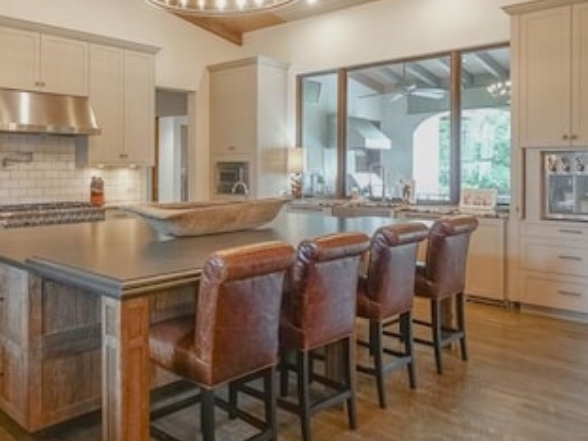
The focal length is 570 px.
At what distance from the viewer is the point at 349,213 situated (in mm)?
6596

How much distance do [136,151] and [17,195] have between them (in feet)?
4.76

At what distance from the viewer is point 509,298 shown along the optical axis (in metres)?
5.67

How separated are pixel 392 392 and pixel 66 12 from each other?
16.9ft

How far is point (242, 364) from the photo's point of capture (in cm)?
230

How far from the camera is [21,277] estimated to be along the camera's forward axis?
2436mm

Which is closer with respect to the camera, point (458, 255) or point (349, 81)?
point (458, 255)

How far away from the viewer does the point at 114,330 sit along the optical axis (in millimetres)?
1987

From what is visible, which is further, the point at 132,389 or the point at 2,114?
the point at 2,114

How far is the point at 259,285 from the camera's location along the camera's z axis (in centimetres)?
228

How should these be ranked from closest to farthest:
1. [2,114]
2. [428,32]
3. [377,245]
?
[377,245]
[2,114]
[428,32]

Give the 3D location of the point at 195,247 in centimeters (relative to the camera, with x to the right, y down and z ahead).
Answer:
(-50, 13, 275)

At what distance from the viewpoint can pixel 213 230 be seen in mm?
3195

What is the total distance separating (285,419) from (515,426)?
115cm

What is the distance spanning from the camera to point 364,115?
732 centimetres

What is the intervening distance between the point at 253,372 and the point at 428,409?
134cm

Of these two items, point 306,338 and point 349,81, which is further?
point 349,81

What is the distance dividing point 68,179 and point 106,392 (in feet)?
14.8

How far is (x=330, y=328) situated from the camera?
277 centimetres

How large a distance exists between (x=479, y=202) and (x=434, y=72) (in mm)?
1638

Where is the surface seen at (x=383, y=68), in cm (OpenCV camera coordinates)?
(103, -185, 706)

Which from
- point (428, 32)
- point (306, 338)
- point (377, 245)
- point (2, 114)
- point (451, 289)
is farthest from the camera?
point (428, 32)

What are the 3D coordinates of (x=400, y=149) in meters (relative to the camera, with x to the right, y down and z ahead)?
(1.21, -0.86, 7.06)
